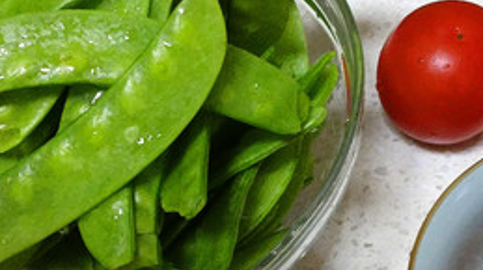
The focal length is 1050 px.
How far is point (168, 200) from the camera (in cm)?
26.2
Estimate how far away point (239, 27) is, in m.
0.293
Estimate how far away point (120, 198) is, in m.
0.258
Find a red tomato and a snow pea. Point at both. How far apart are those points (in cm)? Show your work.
Red tomato: pixel (446, 71), depth ≈ 33.2 cm
Snow pea: pixel (79, 155), depth ≈ 25.7 cm
Difference across the image ≈ 10.3 cm
Depth difference = 33.2 − 25.7 = 7.5 cm
Straight-line distance = √(difference across the image² + depth difference²) = √(10.3² + 7.5²) = 12.7 cm
